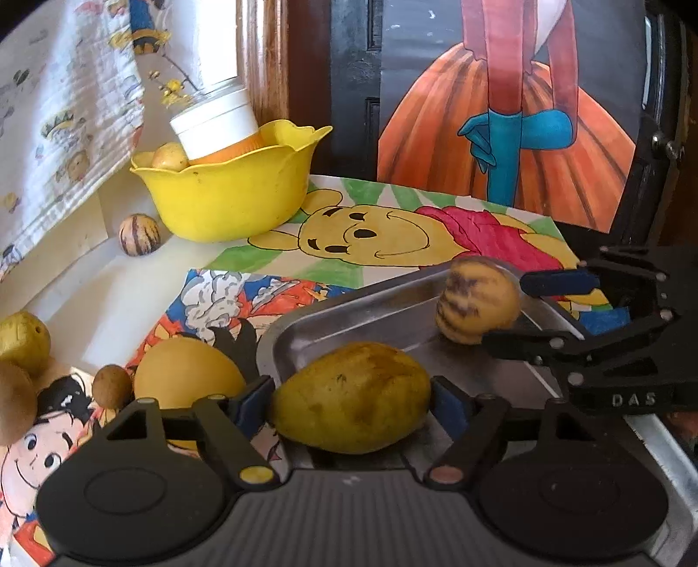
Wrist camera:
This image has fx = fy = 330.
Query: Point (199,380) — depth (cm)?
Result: 12.9 centimetres.
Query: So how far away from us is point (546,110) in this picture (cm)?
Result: 48.0 centimetres.
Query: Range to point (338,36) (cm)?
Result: 47.1 centimetres.
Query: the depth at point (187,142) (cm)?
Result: 25.3 centimetres.
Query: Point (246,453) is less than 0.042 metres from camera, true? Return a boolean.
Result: False
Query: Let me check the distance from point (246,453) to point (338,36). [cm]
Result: 68.2 centimetres.
